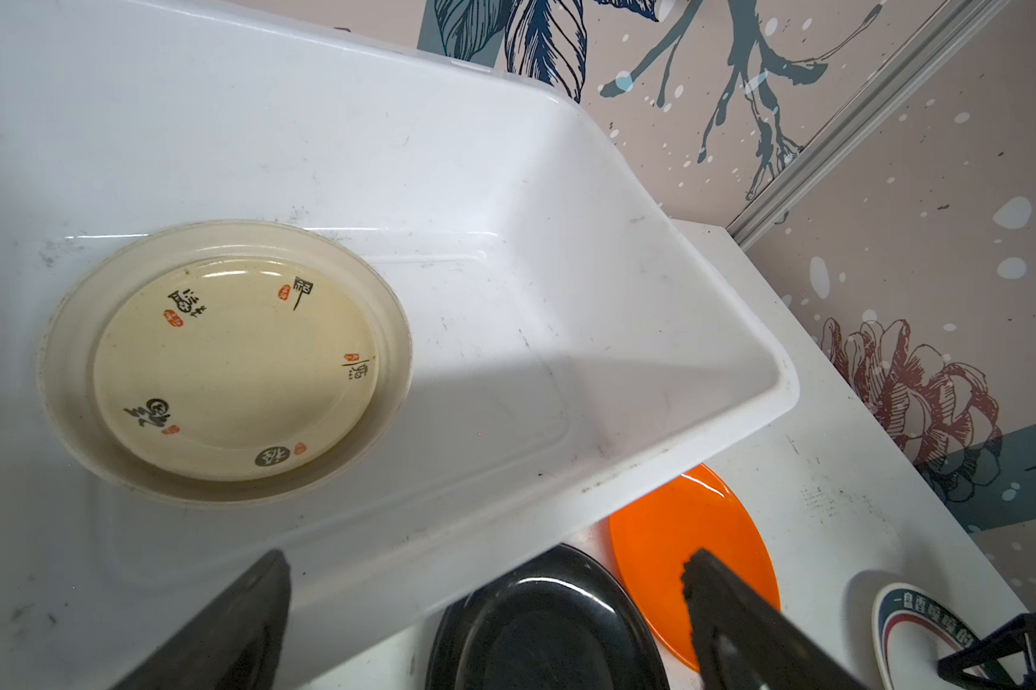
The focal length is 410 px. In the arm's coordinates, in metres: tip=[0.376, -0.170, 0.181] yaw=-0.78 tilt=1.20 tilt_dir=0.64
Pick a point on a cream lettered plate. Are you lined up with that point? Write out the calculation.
Cream lettered plate: pixel (224, 356)
Spot straight below the gripper: (449, 593)
Offset right in the picture ≈ -0.115 m
Offset up in the picture ≈ 0.139 m
Picture right, in the arm's axes = (cos(yaw), sin(yaw)) = (cos(-0.78), sin(-0.78)) = (0.711, -0.703)
Picture up, in the arm's axes = (-sin(yaw), cos(yaw)) = (0.703, 0.711)
Move = offset right × picture right + offset up × picture up = -0.115 × (0.711, -0.703) + 0.139 × (0.703, 0.711) = (0.016, 0.180) m
Goal = tip + move = (0.376, -0.170) + (0.016, 0.180) = (0.392, 0.010) m
Distance to move = √(0.016² + 0.180²) = 0.181 m
Lined up (within 0.02 m)? 0.181 ≥ 0.02, so no
